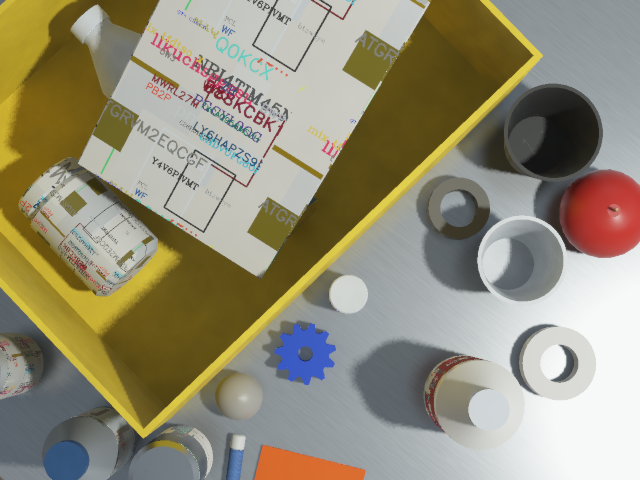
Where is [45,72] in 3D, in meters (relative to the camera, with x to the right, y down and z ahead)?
(-0.236, -0.144, 1.091)

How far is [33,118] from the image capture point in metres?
1.089

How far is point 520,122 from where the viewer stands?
1089 millimetres

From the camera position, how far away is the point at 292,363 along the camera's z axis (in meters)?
1.060

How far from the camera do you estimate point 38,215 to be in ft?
3.355

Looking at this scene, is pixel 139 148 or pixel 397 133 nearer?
pixel 139 148

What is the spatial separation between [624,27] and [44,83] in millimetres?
502

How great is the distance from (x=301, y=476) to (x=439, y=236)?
235 millimetres

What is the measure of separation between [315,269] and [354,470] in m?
0.237

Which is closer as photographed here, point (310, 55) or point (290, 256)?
point (310, 55)

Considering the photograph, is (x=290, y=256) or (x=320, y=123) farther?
(x=290, y=256)

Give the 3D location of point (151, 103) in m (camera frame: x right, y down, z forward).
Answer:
(-0.124, -0.101, 0.937)

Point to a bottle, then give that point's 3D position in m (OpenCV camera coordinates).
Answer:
[89,446], at (-0.169, 0.151, 0.930)

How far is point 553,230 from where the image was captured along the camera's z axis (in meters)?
1.009

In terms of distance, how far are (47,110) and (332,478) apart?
0.397 m

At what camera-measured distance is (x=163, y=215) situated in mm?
965

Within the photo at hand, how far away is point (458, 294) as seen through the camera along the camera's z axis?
42.71 inches

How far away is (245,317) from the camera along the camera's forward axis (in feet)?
3.544
